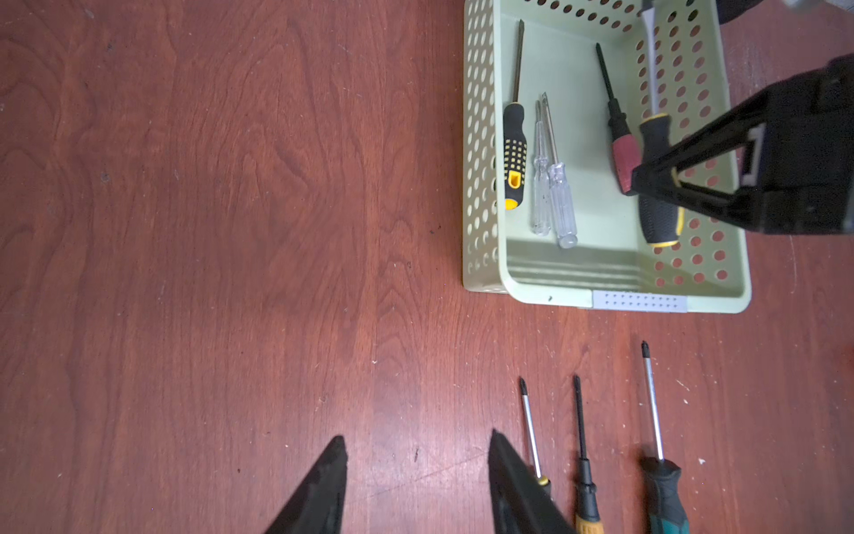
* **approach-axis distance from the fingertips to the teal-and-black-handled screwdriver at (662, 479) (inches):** 3.5
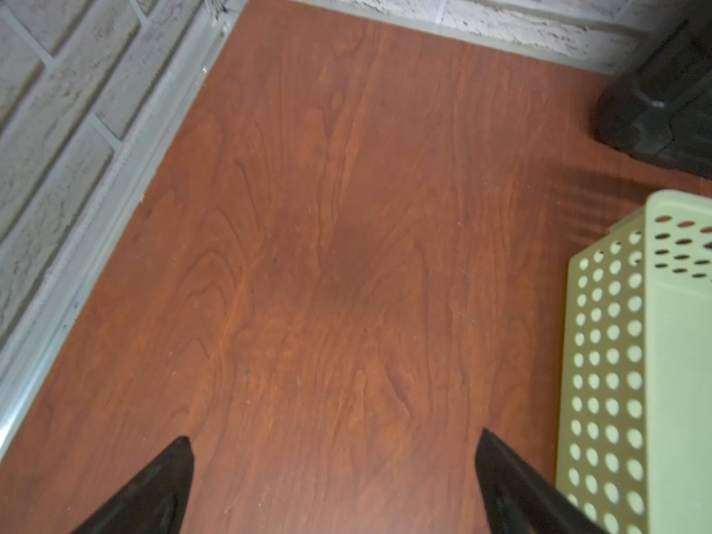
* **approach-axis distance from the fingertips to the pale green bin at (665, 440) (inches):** 3.3
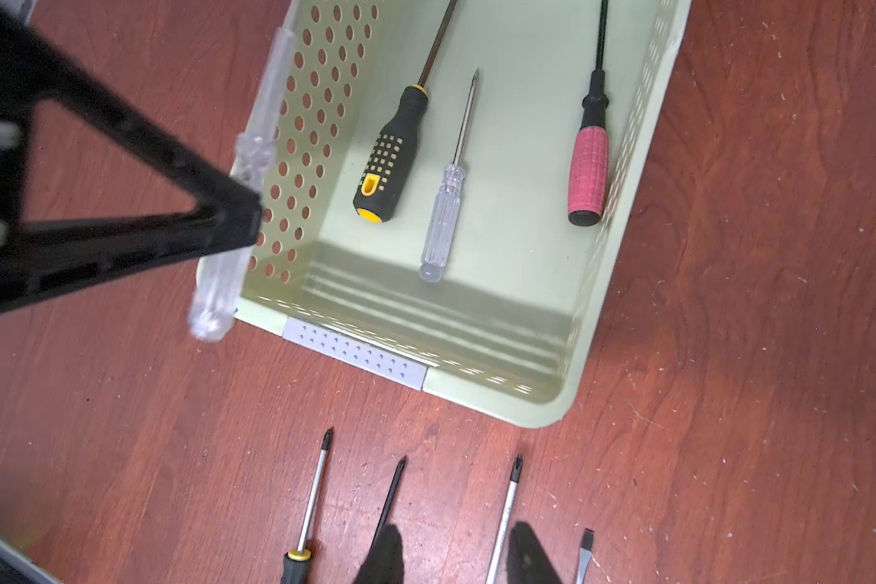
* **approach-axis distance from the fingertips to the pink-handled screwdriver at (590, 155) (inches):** 8.0
